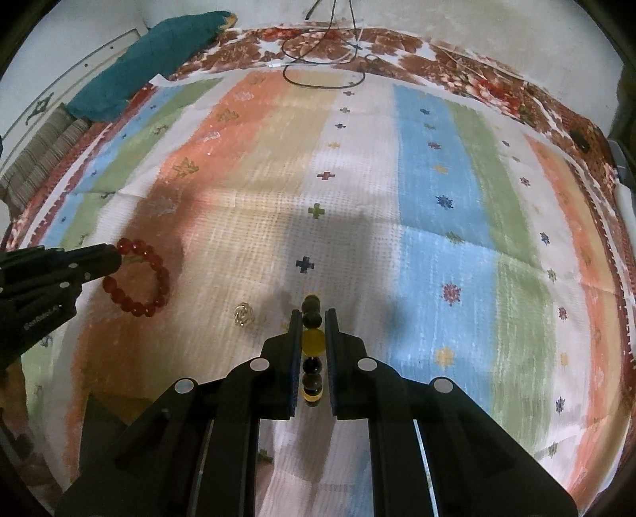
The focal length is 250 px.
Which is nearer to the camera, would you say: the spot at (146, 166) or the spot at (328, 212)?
the spot at (328, 212)
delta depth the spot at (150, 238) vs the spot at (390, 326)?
around 4.0cm
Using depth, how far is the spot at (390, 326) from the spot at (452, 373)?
around 7.3cm
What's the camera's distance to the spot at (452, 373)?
around 17.1cm
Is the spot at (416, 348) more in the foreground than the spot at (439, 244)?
yep
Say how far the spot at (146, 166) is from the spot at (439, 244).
around 41.3cm
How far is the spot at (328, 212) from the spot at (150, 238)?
around 20.1cm
